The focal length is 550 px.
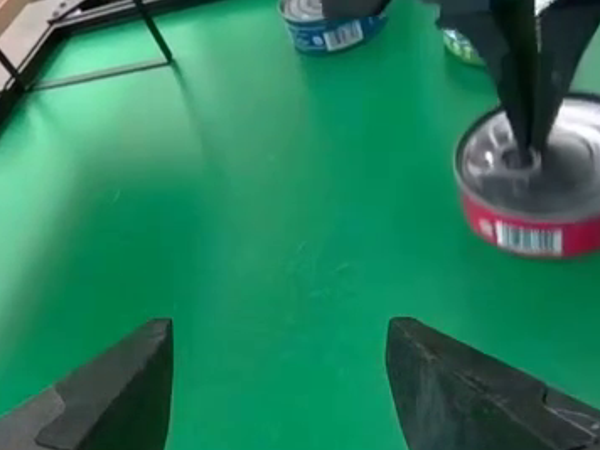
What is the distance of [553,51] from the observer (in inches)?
9.75

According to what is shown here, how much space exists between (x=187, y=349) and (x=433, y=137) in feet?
0.648

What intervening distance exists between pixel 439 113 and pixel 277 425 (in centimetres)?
21.9

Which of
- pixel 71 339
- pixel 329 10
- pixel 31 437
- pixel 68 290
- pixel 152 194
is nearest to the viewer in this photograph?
pixel 31 437

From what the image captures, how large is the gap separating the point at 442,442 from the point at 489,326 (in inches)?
7.52

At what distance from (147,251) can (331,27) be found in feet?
0.717

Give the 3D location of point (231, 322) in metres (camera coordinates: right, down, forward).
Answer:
(-0.040, 0.056, 0.309)

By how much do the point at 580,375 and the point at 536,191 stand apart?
0.083 m

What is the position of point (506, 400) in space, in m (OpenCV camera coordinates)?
(0.026, 0.023, 0.073)

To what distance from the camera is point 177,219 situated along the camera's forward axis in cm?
37.8

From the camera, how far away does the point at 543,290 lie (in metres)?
0.268

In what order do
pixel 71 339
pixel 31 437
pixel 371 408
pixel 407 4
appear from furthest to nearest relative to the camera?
pixel 407 4
pixel 71 339
pixel 371 408
pixel 31 437

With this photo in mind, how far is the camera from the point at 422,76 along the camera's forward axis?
391 mm

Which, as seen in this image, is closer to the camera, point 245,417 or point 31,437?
point 31,437

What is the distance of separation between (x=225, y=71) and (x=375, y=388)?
0.320 metres

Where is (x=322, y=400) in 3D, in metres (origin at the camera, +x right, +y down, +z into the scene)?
(0.010, 0.085, 0.264)

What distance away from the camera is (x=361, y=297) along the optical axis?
0.294 m

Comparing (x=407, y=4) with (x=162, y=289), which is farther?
(x=407, y=4)

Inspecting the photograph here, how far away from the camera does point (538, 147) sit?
280mm

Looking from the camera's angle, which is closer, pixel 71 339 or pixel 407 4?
pixel 71 339

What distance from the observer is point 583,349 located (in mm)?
245

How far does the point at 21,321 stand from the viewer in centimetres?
36.3

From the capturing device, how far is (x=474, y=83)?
370mm
